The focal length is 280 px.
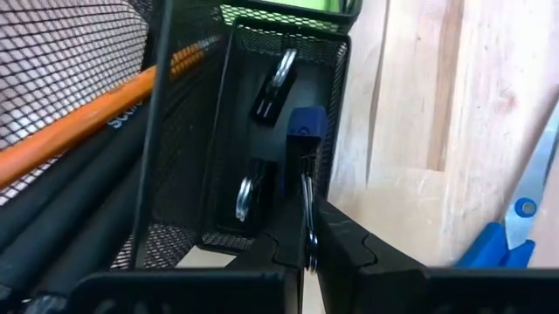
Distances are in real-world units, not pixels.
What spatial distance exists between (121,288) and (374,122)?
0.124 m

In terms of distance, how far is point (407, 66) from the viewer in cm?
13.4

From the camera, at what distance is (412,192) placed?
0.136 meters

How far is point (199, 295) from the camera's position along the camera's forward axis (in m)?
0.035

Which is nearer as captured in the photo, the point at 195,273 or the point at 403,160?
the point at 195,273

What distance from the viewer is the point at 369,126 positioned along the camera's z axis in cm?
13.6

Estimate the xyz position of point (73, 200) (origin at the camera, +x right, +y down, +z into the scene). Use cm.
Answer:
(-5.6, 1.1, 7.5)

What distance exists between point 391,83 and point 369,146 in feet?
0.106

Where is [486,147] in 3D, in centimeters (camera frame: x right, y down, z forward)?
(9.9, -0.6, 13.6)

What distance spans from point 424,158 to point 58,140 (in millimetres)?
142

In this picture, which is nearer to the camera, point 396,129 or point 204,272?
point 204,272

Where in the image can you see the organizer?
(261,131)

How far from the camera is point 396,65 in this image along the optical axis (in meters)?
0.134

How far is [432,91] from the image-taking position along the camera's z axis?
13.4cm

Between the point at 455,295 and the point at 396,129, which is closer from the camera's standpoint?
the point at 455,295

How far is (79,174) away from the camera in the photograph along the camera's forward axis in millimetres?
78

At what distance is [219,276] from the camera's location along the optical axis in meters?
0.034
